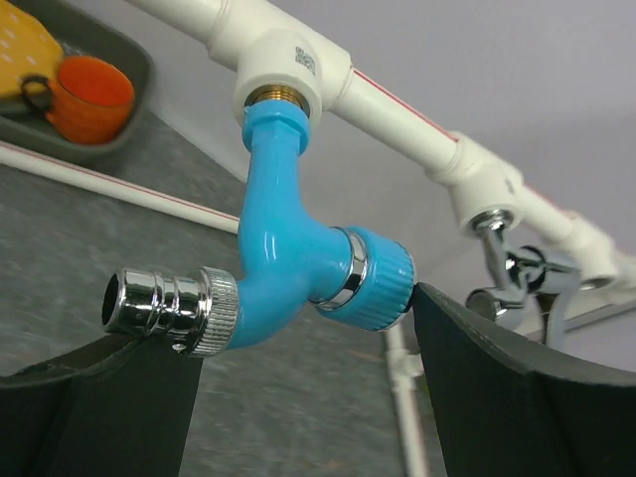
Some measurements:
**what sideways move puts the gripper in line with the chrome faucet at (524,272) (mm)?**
117 mm right, roughly.

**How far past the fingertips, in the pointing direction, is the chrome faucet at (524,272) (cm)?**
4.2 cm along the approach axis.

